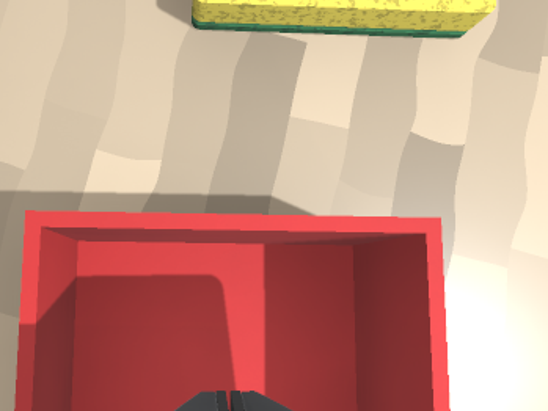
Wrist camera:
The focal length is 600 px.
### The bin near (x=226, y=331) is how far from the camera (cm)? Just the number.
20.5

### As seen in the photo, which lies farther from the camera: the point at (x=7, y=377) or the point at (x=423, y=388)?
point at (x=7, y=377)

### At what distance from the camera does the point at (x=462, y=363) appear (cm)? Just the number.
22.1

### i need the depth for the point at (x=355, y=367)
I need it in cm. Just the number.
21.2

